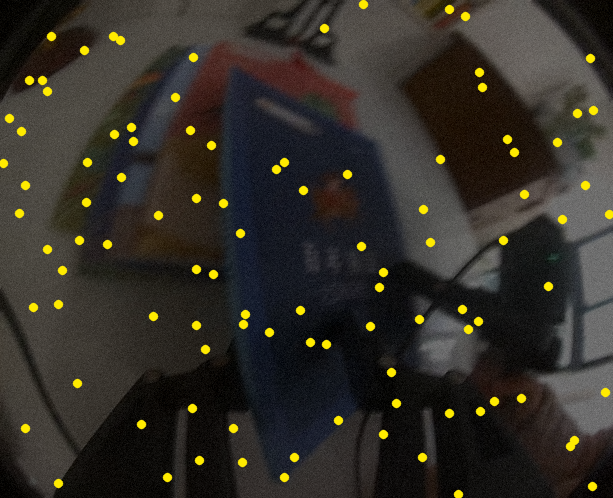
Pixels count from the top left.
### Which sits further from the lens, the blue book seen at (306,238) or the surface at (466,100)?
The surface at (466,100)

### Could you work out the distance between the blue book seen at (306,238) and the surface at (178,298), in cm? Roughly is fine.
8 cm

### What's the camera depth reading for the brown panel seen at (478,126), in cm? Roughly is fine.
32 cm

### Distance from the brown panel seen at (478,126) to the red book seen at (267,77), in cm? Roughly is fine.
43 cm

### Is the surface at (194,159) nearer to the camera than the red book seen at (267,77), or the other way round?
The surface at (194,159)

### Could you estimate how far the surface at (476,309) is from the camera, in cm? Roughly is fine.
12 cm

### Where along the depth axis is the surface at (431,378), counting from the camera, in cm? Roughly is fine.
7 cm

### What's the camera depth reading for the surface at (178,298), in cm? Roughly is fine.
12 cm

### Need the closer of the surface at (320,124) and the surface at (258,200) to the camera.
The surface at (258,200)

